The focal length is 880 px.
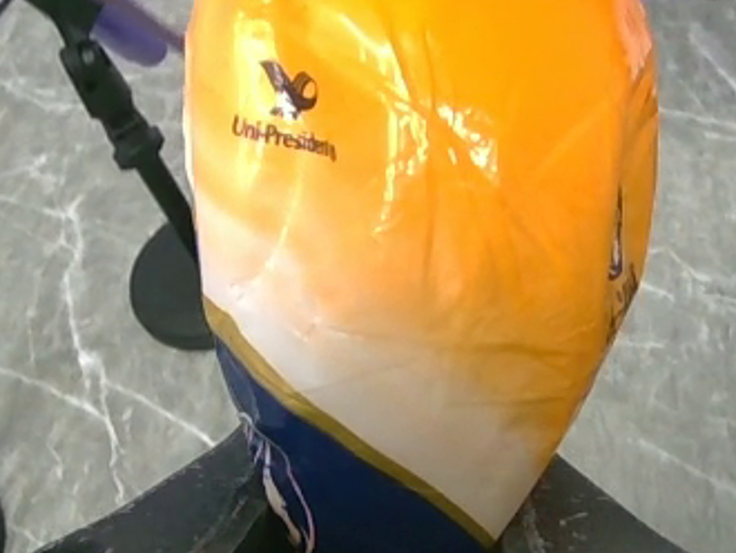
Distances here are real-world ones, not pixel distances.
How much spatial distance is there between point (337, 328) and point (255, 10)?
1.17 inches

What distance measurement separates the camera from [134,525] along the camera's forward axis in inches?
3.43

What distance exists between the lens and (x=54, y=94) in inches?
29.48

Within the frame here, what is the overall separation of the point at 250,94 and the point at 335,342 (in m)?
0.024

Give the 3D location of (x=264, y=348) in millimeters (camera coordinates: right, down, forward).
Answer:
(-10, 7, 87)

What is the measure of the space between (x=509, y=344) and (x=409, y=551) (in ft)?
0.087

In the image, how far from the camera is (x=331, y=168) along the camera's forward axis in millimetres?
78

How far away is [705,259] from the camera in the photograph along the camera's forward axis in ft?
1.655

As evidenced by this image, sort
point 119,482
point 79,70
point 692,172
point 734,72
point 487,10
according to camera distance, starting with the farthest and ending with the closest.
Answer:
1. point 734,72
2. point 692,172
3. point 119,482
4. point 79,70
5. point 487,10

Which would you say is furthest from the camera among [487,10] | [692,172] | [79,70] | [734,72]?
[734,72]

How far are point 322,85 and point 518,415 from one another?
35 millimetres

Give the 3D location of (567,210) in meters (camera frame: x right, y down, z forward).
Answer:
(0.018, -0.006, 0.077)

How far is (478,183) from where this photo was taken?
2.95 inches

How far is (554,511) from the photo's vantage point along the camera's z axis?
3.44 inches

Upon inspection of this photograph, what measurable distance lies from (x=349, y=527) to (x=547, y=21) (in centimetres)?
5.3

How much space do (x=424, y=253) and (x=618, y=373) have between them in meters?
0.425

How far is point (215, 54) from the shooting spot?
0.276 ft

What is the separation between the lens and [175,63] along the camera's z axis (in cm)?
73.5

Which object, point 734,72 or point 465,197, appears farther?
point 734,72

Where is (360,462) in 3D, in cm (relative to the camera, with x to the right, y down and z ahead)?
(-0.1, 1.8, 8.5)

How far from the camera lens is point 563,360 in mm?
81

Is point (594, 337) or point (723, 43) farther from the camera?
point (723, 43)
